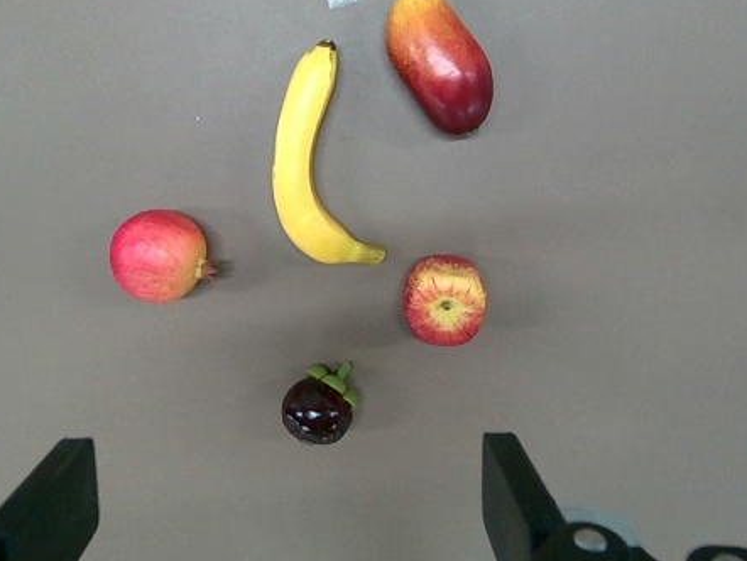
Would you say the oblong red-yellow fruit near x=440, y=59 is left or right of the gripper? Right
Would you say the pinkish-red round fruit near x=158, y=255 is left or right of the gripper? Left
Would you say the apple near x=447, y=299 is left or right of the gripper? Right
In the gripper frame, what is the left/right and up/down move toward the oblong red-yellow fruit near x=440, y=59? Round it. Right by 9 centimetres; up by 14 centimetres
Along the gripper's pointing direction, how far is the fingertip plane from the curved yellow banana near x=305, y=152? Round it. 38 centimetres
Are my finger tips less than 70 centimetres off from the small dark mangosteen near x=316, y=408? Yes
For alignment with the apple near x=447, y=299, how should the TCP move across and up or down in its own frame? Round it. Right by 10 centimetres; down by 4 centimetres
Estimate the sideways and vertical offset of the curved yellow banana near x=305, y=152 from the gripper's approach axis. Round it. Left by 1 centimetre; up by 7 centimetres
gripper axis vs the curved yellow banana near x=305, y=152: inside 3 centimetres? No
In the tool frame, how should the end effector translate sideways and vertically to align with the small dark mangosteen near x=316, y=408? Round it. Left by 1 centimetre; down by 14 centimetres
